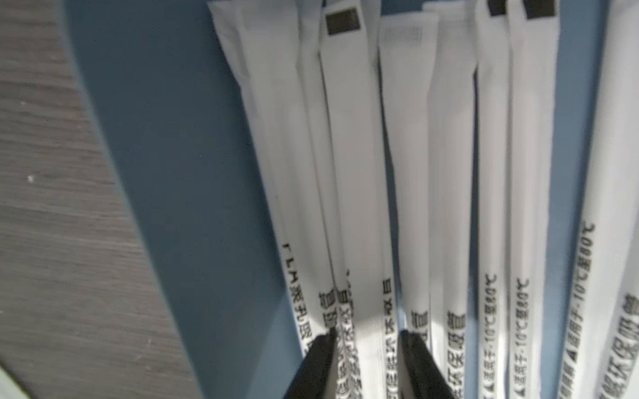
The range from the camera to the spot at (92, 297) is 14.6 centimeters.
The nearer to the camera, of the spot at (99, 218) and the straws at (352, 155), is the straws at (352, 155).
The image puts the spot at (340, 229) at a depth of 8.9 centimeters.
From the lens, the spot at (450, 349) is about 9.5 centimeters away.
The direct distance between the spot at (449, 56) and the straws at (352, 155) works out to 3.3 centimeters.
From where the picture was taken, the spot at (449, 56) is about 6.9 centimeters away.
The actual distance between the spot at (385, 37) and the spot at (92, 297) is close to 15.4 centimeters.
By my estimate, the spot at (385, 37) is 7.1 centimeters from the camera.
